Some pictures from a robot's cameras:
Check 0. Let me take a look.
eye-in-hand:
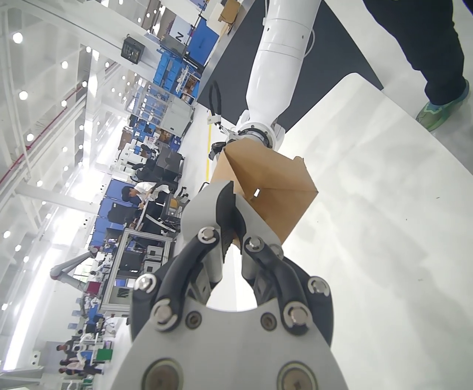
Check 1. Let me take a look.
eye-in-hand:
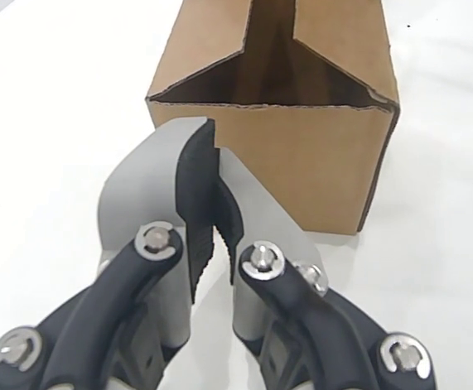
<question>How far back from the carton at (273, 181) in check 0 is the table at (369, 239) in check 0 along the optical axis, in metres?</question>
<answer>The depth offset of the table at (369, 239) in check 0 relative to the carton at (273, 181) in check 0 is 0.16 meters.</answer>
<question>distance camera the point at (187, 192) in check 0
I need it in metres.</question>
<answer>The z-distance from the camera to the point at (187, 192) in check 0 is 3.69 meters.</answer>
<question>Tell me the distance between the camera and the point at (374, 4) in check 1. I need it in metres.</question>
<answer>The point at (374, 4) in check 1 is at a depth of 0.14 meters.</answer>
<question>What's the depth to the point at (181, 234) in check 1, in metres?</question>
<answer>The depth of the point at (181, 234) in check 1 is 0.09 meters.</answer>
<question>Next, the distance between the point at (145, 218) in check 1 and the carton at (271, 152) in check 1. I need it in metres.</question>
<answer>Measured in 3D, the distance from the point at (145, 218) in check 1 to the carton at (271, 152) in check 1 is 0.07 meters.</answer>
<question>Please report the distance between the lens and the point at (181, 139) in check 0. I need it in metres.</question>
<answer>Measured from the camera, the point at (181, 139) in check 0 is 5.96 meters away.</answer>
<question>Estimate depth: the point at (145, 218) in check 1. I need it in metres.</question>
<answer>The point at (145, 218) in check 1 appears at a camera distance of 0.10 meters.</answer>
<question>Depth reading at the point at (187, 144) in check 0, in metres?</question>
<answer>The camera is separated from the point at (187, 144) in check 0 by 5.24 meters.</answer>
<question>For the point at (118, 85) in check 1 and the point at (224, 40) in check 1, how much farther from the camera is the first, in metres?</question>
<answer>The distance from the camera to the point at (118, 85) in check 1 exceeds that to the point at (224, 40) in check 1 by 0.14 meters.</answer>
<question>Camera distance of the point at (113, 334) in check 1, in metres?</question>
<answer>The point at (113, 334) in check 1 is at a depth of 0.08 meters.</answer>
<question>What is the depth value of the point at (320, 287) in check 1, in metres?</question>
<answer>The picture puts the point at (320, 287) in check 1 at a depth of 0.09 meters.</answer>
